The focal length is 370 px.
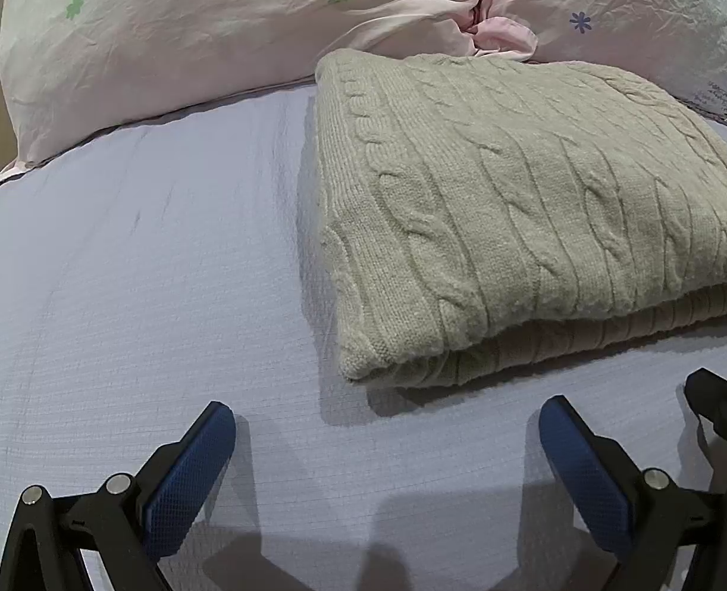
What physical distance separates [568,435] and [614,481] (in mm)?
27

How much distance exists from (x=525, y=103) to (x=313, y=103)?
0.517 feet

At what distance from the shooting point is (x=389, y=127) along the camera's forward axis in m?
0.125

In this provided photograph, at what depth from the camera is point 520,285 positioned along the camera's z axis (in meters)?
0.096

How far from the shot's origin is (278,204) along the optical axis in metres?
0.180

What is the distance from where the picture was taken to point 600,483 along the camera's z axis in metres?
0.066

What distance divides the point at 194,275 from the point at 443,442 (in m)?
0.126

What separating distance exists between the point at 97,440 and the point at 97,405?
16 mm

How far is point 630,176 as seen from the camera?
0.101 meters

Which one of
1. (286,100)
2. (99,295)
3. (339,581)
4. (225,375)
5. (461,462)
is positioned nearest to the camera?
(339,581)

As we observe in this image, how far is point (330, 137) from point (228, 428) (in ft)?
0.356

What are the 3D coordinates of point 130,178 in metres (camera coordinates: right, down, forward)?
(-0.164, -0.082, 0.211)

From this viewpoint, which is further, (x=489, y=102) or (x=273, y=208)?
(x=273, y=208)

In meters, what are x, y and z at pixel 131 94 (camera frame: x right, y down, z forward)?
(-0.212, -0.182, 0.248)

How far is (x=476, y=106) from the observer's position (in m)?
0.142

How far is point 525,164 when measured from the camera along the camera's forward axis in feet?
0.346

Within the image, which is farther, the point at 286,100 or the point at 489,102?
the point at 286,100

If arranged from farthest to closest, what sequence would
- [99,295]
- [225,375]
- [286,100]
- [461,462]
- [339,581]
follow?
[286,100]
[99,295]
[225,375]
[461,462]
[339,581]

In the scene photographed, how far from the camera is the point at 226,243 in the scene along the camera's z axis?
167 mm

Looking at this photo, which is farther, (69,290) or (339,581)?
(69,290)

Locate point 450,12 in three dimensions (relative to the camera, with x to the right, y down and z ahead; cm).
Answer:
(7.4, -25.7, 25.4)

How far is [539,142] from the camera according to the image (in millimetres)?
107

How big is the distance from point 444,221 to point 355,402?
0.066 m
